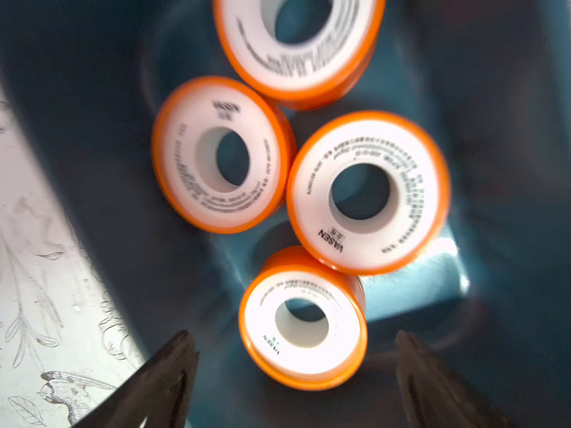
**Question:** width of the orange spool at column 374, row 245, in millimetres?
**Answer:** 71

